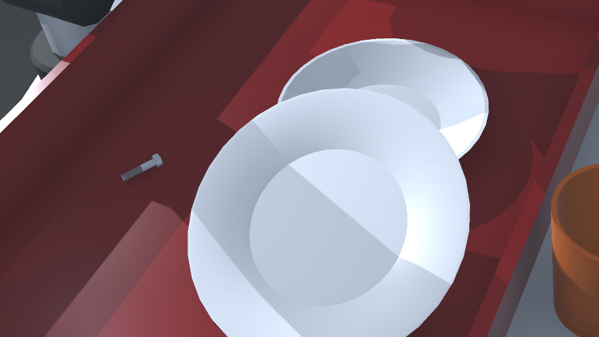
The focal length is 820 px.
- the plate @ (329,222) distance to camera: 58.6 centimetres.
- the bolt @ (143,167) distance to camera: 67.6 centimetres.
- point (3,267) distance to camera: 63.0 centimetres.
